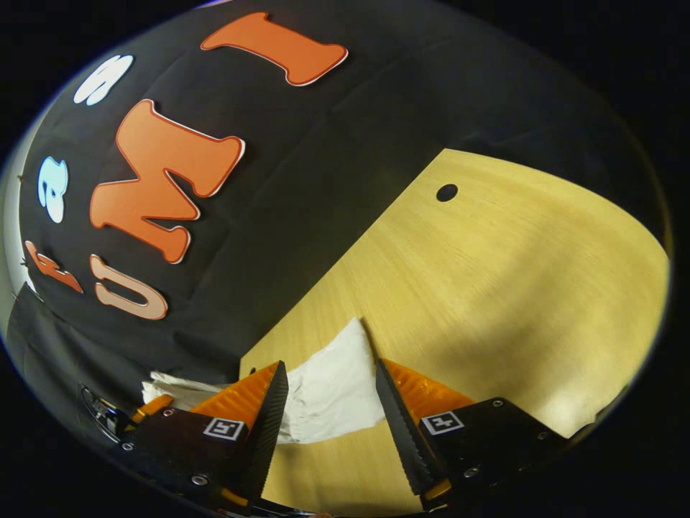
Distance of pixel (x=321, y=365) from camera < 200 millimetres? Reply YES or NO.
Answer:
NO
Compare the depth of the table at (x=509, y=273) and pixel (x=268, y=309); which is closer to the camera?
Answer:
the table at (x=509, y=273)
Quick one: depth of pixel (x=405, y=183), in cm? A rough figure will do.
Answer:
53 centimetres
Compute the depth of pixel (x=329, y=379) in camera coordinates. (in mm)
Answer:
370 millimetres
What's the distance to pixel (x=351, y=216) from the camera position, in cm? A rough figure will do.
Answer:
54 centimetres
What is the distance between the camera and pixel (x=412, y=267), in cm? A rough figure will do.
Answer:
41 centimetres
